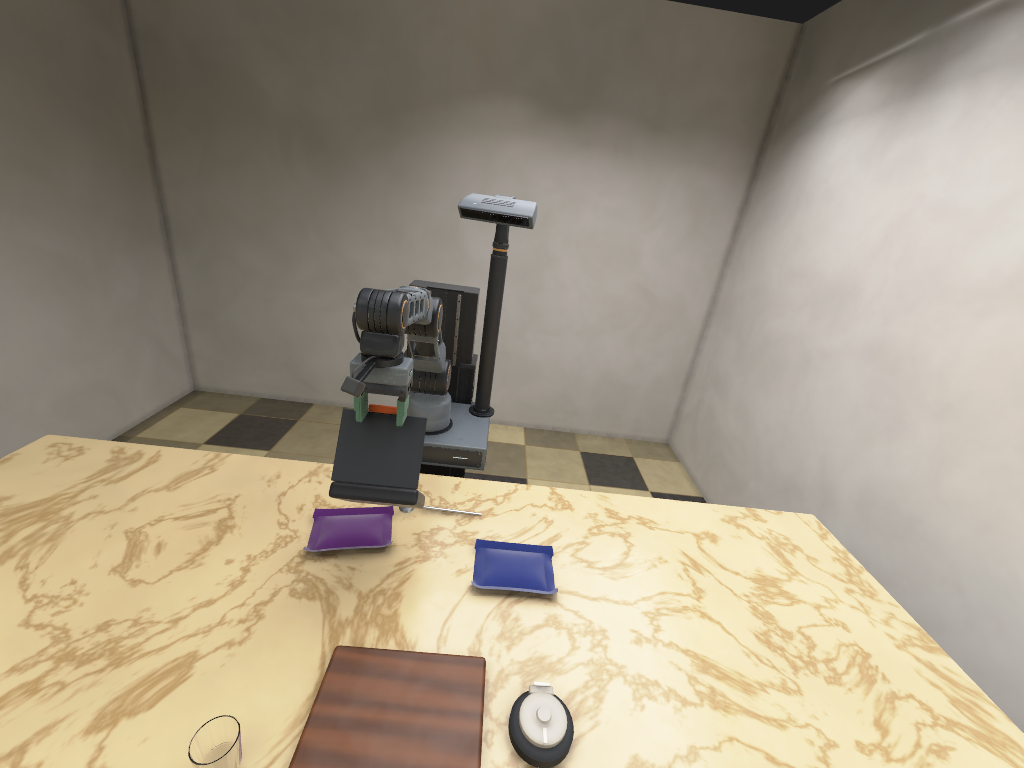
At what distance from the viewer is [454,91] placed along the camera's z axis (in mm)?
2334

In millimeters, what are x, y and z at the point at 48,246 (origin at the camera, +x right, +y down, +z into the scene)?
(-2111, -626, 1950)

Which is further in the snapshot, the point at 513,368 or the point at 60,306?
the point at 513,368

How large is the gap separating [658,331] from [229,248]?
9.147 ft

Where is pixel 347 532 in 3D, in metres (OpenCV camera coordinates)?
(-0.369, 0.333, 0.960)

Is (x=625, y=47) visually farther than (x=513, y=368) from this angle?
No

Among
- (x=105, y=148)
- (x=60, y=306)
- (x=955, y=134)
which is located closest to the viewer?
(x=955, y=134)

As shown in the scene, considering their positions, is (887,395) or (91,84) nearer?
(887,395)

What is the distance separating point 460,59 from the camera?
227.8 centimetres

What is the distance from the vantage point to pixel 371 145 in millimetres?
2435

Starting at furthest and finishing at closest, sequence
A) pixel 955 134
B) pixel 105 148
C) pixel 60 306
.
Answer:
pixel 105 148
pixel 60 306
pixel 955 134

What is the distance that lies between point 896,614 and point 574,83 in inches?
102.27

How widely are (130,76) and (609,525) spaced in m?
3.223

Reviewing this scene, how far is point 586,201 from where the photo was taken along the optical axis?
2.558 m

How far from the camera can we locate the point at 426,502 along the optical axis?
111.1 cm

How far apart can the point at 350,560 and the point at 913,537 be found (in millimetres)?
1690

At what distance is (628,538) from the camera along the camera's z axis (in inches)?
42.76

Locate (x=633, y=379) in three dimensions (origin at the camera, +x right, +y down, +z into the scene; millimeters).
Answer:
(856, -32, 3018)

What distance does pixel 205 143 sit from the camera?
2.427 metres

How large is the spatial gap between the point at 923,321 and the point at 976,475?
50.9 cm

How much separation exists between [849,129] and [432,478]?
2.232m

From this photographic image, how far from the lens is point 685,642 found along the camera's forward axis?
0.837 metres

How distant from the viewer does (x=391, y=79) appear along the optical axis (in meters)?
2.311
